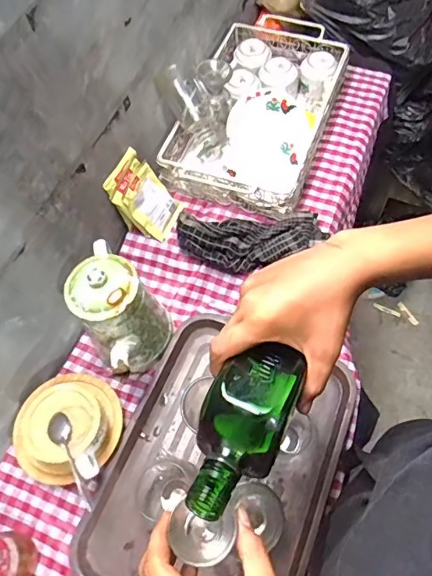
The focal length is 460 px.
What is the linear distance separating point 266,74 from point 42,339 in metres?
0.658

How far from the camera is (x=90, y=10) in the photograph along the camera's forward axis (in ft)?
1.931

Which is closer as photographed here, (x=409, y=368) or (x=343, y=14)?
(x=343, y=14)

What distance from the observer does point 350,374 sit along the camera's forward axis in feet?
2.335

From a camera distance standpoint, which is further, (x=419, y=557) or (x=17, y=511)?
(x=17, y=511)

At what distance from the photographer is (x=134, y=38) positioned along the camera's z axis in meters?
0.700

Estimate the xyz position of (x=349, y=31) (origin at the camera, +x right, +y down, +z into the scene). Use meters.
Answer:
(0.296, -0.565, 0.981)

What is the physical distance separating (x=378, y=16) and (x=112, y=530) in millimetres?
1049

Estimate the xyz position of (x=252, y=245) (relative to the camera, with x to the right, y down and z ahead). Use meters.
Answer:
(0.063, -0.073, 0.775)

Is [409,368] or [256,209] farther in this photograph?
[409,368]

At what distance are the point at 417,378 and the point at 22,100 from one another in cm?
133.6

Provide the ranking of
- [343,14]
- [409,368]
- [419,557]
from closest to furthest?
1. [419,557]
2. [343,14]
3. [409,368]

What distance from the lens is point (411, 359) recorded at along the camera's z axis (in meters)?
1.462

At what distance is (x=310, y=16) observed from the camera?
988 millimetres

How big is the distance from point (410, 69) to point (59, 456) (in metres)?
1.056

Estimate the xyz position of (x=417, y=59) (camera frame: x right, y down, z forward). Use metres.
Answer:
(0.454, -0.512, 0.989)

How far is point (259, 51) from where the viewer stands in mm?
948

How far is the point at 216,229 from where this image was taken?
2.524ft

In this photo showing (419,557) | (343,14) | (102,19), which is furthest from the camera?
(343,14)

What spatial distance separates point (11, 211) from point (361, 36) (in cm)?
83.3

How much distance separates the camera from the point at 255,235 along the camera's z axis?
0.784 m

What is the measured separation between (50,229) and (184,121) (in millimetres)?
318

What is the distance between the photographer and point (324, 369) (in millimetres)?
355
